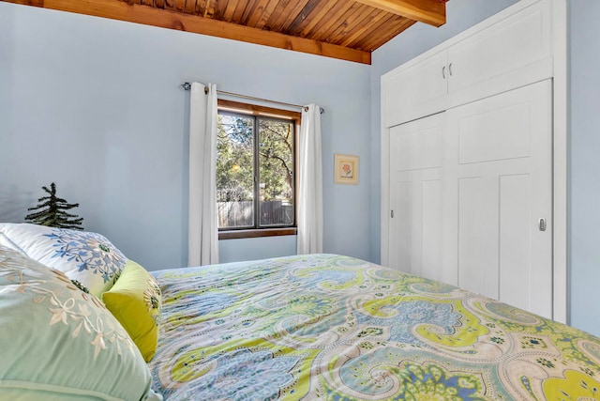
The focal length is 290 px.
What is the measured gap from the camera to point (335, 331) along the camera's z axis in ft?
3.09

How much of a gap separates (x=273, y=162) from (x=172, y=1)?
1.66 m

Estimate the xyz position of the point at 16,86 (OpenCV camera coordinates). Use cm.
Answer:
(-213, -85, 215)

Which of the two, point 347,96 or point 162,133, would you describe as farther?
point 347,96

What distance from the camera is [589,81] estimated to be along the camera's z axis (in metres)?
1.69

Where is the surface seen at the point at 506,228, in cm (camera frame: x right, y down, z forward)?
(149, 20, 207)

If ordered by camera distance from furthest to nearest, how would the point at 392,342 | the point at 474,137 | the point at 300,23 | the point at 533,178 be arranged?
the point at 300,23 → the point at 474,137 → the point at 533,178 → the point at 392,342

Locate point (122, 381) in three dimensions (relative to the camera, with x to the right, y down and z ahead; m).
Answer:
(-0.32, 0.33, 0.52)

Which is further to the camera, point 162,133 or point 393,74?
point 393,74

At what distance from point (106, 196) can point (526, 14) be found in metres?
3.39

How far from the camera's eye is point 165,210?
2.56 metres

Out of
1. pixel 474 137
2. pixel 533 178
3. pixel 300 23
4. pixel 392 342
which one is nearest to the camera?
pixel 392 342

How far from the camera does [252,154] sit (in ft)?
9.80

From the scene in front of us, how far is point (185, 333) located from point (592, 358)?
45.1 inches

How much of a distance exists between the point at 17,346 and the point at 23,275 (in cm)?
19

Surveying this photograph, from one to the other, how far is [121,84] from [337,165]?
7.20 ft

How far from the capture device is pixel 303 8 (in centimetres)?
261

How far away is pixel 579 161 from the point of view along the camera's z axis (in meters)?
1.73

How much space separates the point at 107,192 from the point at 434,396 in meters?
2.62

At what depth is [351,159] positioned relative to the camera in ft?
10.9

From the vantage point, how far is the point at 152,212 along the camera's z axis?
2514mm

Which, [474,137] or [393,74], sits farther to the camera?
[393,74]

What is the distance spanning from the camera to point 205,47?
269cm
